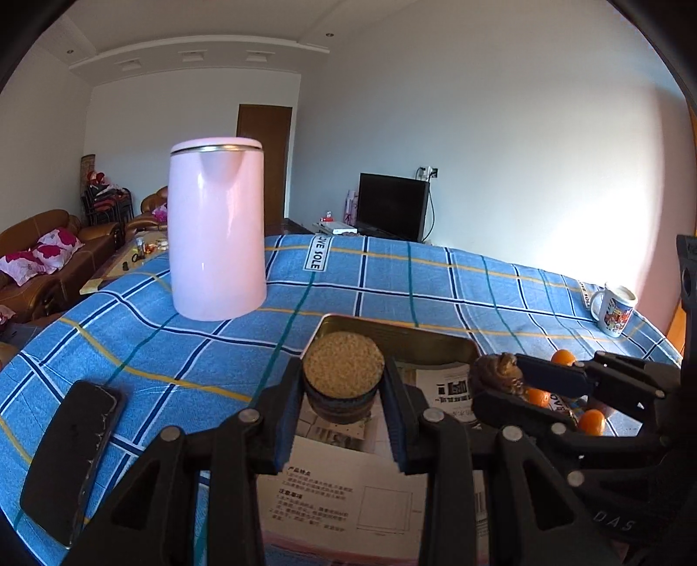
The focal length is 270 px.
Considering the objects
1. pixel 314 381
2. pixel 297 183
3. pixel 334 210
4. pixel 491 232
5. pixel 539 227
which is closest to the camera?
pixel 314 381

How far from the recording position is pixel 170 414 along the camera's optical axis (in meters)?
0.165

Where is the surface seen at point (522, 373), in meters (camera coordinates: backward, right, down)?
(-0.128, 0.108, 0.045)

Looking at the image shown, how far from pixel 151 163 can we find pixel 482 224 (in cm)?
414.6

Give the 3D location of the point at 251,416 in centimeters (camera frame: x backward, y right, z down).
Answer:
(-7.7, -2.9, 3.8)

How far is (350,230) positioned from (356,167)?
0.776 meters

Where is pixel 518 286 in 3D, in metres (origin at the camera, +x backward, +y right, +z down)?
(-0.434, 0.344, -0.022)

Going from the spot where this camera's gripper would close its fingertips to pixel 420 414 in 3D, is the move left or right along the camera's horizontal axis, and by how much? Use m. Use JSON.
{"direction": "right", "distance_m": 0.026}

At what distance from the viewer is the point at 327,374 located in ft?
0.340

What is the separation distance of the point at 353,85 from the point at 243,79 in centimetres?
210.0

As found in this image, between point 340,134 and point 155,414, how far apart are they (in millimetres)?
3098

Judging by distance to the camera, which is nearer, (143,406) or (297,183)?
(143,406)

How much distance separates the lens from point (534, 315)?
1.288 feet

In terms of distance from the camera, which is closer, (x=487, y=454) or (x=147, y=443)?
(x=487, y=454)

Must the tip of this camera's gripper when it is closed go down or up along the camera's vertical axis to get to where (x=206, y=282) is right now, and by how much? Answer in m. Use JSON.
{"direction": "up", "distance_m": 0.053}

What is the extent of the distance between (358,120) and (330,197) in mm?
992

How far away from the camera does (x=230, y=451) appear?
0.061 m

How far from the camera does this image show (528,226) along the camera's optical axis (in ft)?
3.713

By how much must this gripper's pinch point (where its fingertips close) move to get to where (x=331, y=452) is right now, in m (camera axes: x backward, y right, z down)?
(-0.035, -0.007, 0.074)

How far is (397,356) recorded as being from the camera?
0.859ft

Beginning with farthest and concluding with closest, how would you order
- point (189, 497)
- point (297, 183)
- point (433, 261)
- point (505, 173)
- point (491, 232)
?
1. point (297, 183)
2. point (491, 232)
3. point (505, 173)
4. point (433, 261)
5. point (189, 497)

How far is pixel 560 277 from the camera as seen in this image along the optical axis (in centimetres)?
45.3

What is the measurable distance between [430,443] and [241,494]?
55mm

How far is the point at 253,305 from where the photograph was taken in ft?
1.106

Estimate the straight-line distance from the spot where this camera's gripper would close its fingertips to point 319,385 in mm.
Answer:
32

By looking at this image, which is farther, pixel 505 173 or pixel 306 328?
pixel 505 173

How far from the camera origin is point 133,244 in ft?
5.056
